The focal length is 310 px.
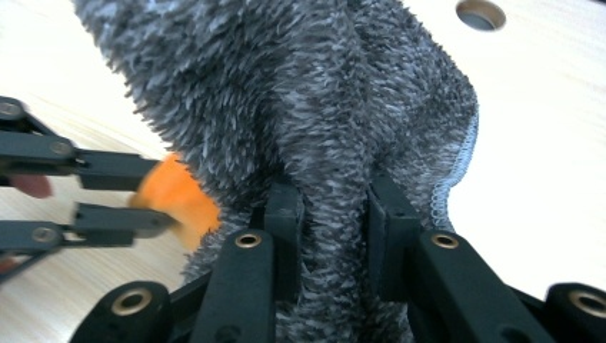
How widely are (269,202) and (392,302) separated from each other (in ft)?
0.15

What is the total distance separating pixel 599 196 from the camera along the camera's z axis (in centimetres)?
22.6

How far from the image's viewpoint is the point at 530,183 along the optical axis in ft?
0.75

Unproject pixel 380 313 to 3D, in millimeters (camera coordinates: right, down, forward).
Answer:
(22, 40, 87)

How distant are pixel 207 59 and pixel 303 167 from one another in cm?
3.6

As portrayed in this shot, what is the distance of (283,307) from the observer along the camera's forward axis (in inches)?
3.28

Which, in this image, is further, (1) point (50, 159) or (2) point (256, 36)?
(1) point (50, 159)

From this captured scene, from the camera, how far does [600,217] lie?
219 mm

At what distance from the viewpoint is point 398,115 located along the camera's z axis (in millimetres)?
99

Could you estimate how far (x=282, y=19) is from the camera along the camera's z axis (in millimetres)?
74

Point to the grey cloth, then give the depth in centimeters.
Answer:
(322, 107), 8.0 centimeters

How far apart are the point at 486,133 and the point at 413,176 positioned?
0.17 m

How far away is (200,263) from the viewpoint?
0.09m

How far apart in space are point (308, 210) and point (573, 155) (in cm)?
26.3

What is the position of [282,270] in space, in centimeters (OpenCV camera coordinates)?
(-0.5, 2.4, 7.5)

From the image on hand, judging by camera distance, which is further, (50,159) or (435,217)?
(50,159)

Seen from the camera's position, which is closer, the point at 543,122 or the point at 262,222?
the point at 262,222

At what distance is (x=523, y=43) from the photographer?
29.6 centimetres
